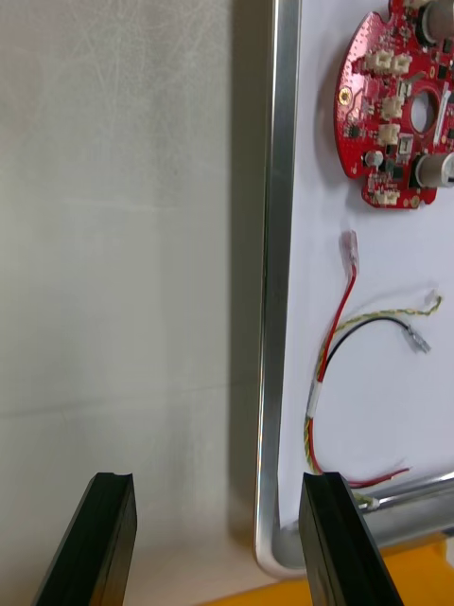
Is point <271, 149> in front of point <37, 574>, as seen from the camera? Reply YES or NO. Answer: YES
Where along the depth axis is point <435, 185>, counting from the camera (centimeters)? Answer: 18.4 cm
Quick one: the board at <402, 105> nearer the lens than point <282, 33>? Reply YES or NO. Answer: NO
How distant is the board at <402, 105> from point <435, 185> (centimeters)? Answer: 4.2 cm
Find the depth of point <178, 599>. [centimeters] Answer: 24.4 cm
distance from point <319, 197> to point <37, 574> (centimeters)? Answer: 25.3 cm
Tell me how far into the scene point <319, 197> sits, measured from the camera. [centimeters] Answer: 18.8 cm
